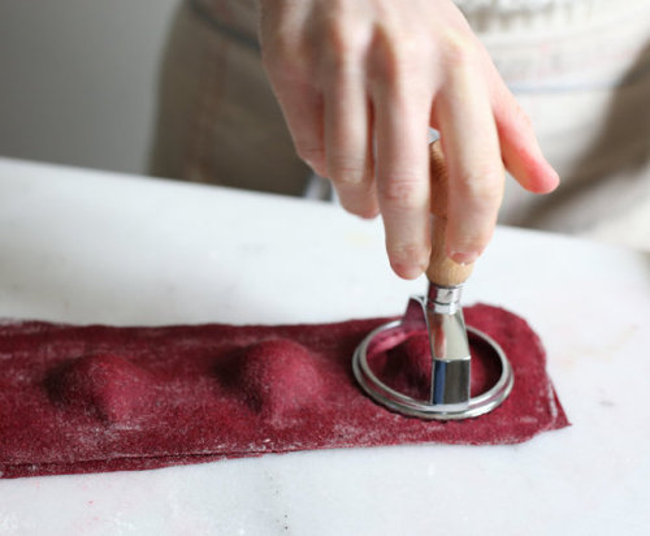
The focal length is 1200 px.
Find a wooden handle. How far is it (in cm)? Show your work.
Location: (440, 227)
Edge pixels: (434, 142), (447, 285)
Apparent span = sqrt((447 - 434)**2 + (285 - 142)**2) = 144 px
Real span ~ 5.7 cm
Depth = focal length * real span / apparent span = 1200 * 5.7 / 144 = 47.5 cm
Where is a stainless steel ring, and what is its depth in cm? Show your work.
Location: (423, 406)
Edge pixels: (355, 376), (508, 393)
Apparent span = sqrt((508 - 355)**2 + (393 - 376)**2) = 154 px
Real span ~ 6.2 cm
Depth = focal length * real span / apparent span = 1200 * 6.2 / 154 = 48.3 cm
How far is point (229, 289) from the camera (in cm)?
56.5
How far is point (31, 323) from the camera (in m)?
0.525
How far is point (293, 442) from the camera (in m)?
0.462
